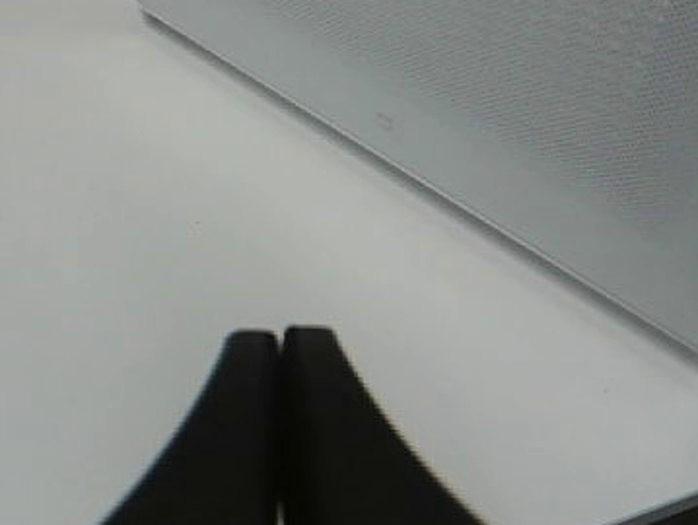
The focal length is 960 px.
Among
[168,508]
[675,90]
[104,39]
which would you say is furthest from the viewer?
[104,39]

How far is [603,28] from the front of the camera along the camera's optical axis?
0.312 m

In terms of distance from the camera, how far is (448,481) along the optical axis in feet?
1.245

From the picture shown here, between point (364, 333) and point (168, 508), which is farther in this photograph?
point (364, 333)

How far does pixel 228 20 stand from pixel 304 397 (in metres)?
0.400

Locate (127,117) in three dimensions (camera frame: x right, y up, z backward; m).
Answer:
(-0.115, 0.075, -0.487)

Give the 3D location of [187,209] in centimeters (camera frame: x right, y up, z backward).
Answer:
(-7.7, 2.5, -45.3)

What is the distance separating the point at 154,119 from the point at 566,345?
0.229m

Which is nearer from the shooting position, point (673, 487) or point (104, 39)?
point (673, 487)

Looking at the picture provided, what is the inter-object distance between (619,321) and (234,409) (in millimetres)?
348

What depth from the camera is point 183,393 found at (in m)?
0.397

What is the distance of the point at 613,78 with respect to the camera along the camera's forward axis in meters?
0.324

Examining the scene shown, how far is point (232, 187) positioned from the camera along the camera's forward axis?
46.1 cm

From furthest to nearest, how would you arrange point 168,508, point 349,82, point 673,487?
point 349,82
point 673,487
point 168,508

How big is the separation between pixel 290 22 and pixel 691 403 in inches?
9.13

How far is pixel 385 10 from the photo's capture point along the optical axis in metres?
0.382

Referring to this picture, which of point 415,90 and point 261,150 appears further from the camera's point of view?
point 261,150

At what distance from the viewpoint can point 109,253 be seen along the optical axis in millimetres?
437

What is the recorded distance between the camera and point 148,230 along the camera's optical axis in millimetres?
445

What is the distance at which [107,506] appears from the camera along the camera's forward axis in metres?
0.370

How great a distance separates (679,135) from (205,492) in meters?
0.274

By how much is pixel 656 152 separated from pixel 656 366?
11.1 cm

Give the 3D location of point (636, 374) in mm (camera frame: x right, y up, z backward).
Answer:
(115, -44, -407)
